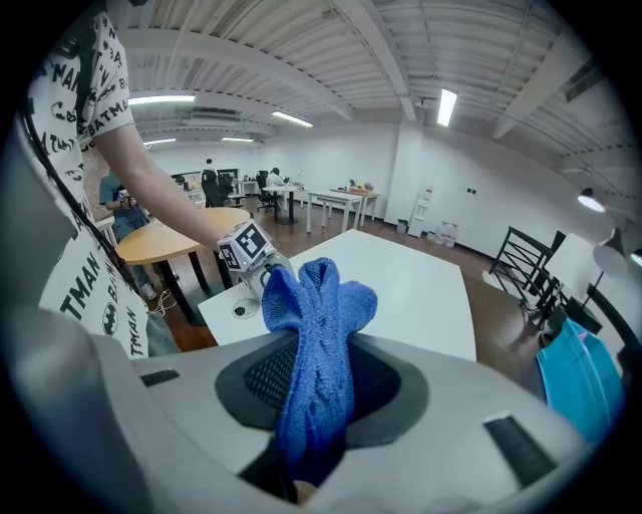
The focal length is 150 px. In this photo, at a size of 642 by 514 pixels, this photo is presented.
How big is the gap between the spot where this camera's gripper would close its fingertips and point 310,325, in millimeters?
12

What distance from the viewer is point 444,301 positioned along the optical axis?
0.375 metres

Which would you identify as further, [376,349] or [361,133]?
[361,133]

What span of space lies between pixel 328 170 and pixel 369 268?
4461 millimetres

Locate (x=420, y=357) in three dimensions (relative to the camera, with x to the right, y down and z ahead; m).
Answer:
(0.050, 0.053, 0.060)

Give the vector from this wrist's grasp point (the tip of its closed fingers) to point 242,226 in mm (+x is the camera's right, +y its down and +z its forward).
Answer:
(-140, -105, 150)

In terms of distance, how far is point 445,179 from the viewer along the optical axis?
8.639ft

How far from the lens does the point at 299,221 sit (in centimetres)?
351.8

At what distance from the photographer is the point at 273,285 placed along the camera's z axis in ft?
0.401

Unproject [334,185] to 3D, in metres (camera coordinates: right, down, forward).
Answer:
(0.364, -2.064, 4.246)

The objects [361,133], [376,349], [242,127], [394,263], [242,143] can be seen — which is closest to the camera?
[376,349]

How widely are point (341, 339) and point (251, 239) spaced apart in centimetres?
24.5

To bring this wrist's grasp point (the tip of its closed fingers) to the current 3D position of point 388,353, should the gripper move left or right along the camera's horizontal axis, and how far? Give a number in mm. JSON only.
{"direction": "right", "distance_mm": 44}

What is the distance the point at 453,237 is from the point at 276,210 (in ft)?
14.341

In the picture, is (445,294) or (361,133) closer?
(445,294)

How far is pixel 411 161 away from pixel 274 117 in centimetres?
428.4

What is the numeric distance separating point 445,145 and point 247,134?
256.93 inches

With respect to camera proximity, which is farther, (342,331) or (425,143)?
(425,143)

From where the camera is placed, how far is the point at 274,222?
3.391 m

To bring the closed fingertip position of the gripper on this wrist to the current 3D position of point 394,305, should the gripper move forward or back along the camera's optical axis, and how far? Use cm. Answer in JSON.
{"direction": "forward", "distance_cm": 25.8}

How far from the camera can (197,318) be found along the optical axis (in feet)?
3.322

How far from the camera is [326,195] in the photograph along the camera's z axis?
2372 mm

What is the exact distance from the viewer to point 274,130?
14.604 feet

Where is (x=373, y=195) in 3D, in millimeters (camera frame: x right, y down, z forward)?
(1246, -1440, 3420)

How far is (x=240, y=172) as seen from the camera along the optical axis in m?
5.237

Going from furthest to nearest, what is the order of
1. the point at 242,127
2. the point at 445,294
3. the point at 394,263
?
the point at 242,127 → the point at 394,263 → the point at 445,294

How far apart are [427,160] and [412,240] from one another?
1.927m
